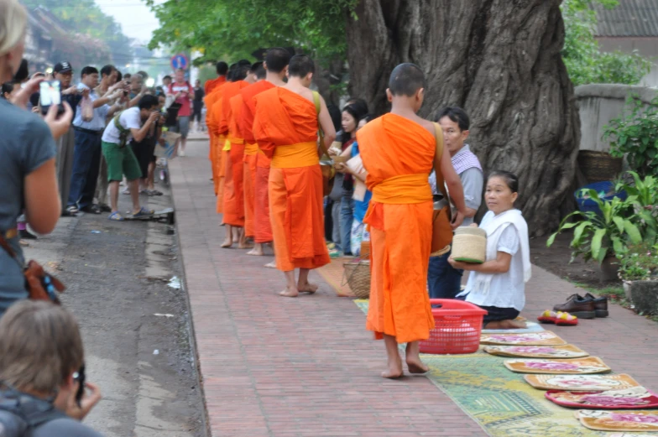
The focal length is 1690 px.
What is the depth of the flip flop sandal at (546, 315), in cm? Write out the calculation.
Edge pixels: (537, 316), (556, 316)
Real size across the line of sight ≈ 14.9 cm
Apparent size = 556 - 537 = 19 px
Distance from the camera = focal length × real size / apparent size = 1690 × 14.9 / 19 = 1325.3 cm
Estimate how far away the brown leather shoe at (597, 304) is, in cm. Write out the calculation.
Edge pixels: (588, 292), (602, 317)
Real size across the line of sight ≈ 23.5 cm
Apparent size = √((602 - 588)² + (317 - 292)²) = 29 px
Distance from the camera = focal length × real size / apparent size = 1690 × 23.5 / 29 = 1369.5 cm
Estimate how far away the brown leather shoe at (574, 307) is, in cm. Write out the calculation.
Edge pixels: (555, 304), (595, 316)
Real size across the line of sight ≈ 34.0 cm
Apparent size = √((595 - 555)² + (316 - 304)²) = 42 px
Distance from the camera = focal length × real size / apparent size = 1690 × 34.0 / 42 = 1368.1 cm
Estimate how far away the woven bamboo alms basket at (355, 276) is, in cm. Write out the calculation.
Edge pixels: (356, 258), (358, 298)
Real size across the line of sight ≈ 34.5 cm
Apparent size = √((358 - 356)² + (298 - 258)²) = 40 px
Distance from the camera = focal length × real size / apparent size = 1690 × 34.5 / 40 = 1457.6 cm
